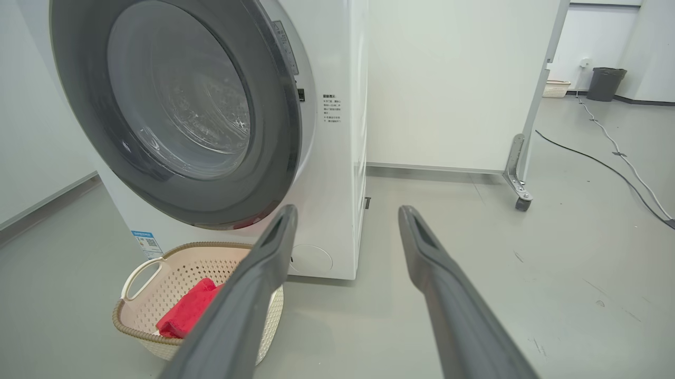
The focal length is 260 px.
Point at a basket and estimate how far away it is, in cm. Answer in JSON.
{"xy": [198, 261], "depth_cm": 60.0}
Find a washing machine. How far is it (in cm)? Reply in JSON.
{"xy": [214, 85], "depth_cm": 45.8}
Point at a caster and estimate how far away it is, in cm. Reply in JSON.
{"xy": [521, 203], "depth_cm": 89.6}
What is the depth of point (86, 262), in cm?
74.3
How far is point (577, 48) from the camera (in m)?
2.327
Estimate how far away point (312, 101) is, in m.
0.426
